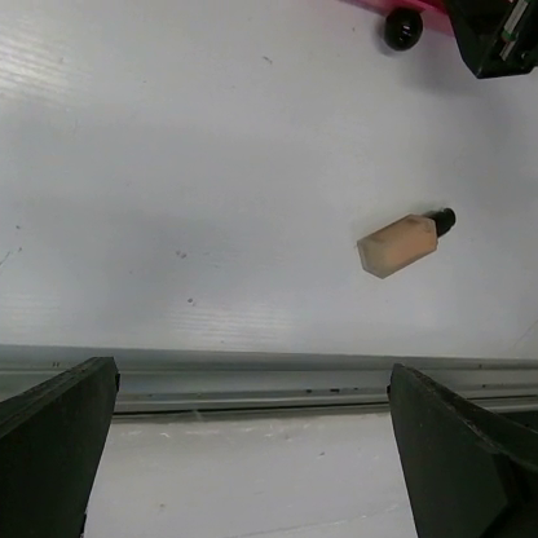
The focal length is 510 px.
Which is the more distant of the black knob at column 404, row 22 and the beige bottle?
The beige bottle is the more distant one.
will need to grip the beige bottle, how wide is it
Just about 1.6 inches.
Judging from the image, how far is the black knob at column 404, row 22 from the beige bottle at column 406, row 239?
I'd say 6.8 inches.
